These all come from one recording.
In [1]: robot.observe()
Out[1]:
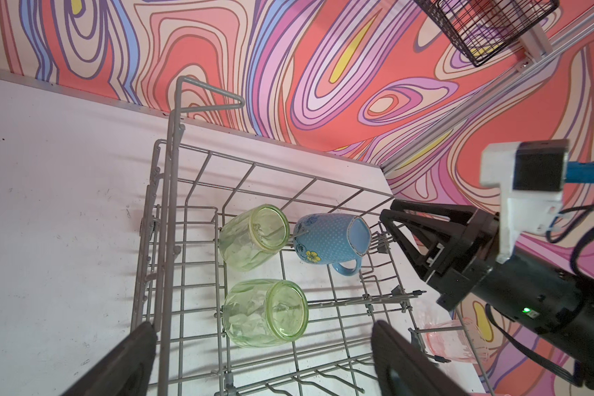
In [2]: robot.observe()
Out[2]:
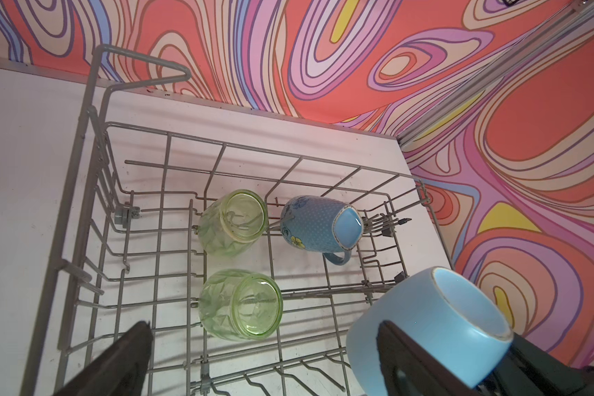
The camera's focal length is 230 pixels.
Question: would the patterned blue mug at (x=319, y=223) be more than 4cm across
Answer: Yes

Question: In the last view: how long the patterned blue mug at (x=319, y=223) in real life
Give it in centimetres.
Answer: Probably 11.5cm.

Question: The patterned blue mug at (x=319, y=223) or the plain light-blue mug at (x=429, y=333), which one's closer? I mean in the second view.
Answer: The plain light-blue mug is in front.

